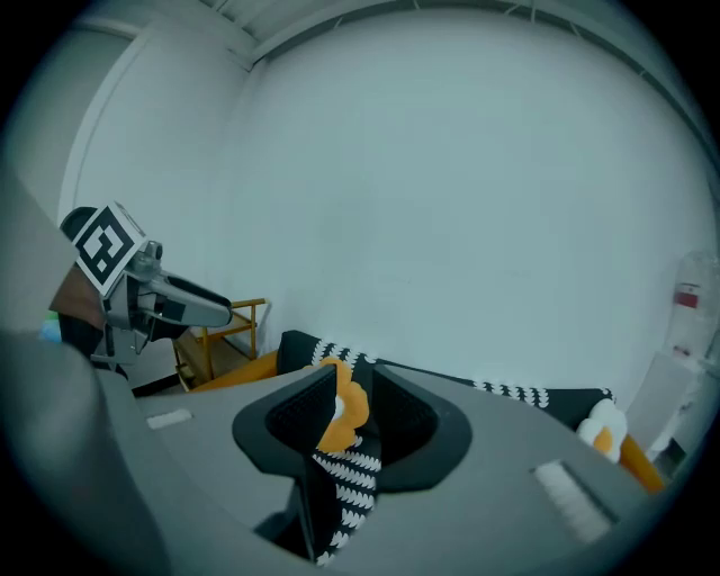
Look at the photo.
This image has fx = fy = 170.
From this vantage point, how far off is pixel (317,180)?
About 61.9 cm

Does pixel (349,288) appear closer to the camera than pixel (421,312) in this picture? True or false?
False

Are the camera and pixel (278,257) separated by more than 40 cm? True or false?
True

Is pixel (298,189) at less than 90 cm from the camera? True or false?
True

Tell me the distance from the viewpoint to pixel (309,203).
About 64.5 cm

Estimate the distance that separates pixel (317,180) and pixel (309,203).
About 9.8 cm

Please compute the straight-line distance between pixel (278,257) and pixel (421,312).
About 64.9 cm

